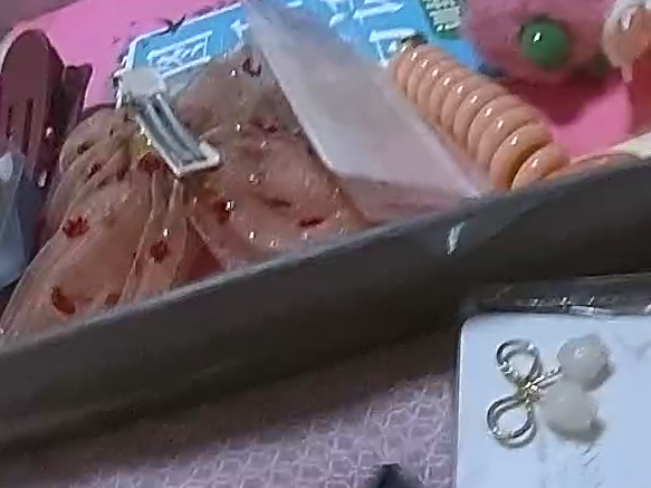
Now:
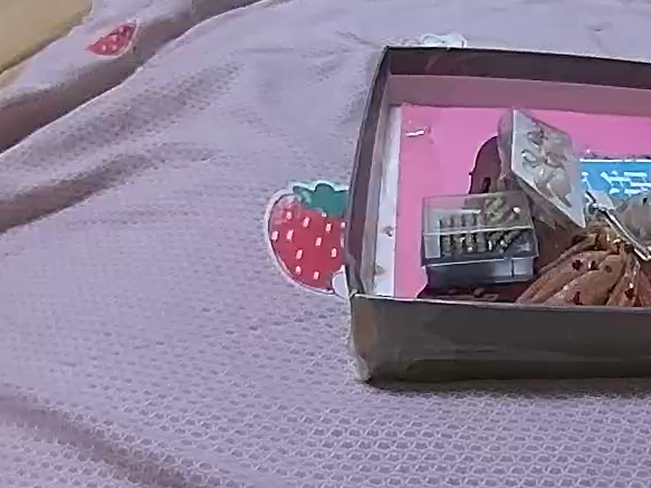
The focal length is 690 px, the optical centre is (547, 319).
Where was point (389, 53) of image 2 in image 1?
out of view
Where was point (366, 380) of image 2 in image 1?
out of view
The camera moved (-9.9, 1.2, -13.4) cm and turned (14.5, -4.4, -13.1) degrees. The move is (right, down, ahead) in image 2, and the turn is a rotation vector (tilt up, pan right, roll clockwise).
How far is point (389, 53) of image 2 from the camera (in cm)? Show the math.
Match in image 1: out of view, so can't triangulate
Depth ~ 37.7 cm
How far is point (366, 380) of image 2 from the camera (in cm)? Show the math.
Match in image 1: out of view, so can't triangulate
Depth ~ 23.8 cm
